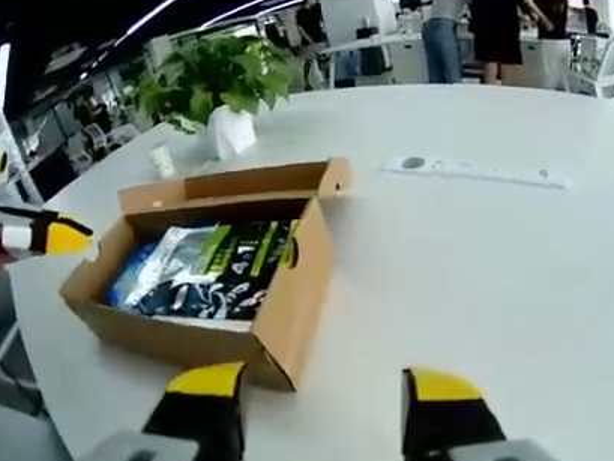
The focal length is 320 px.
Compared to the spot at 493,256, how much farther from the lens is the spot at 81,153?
3895mm
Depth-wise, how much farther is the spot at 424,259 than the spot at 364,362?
74mm
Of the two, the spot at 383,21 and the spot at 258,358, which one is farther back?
the spot at 383,21
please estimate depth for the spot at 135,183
810mm
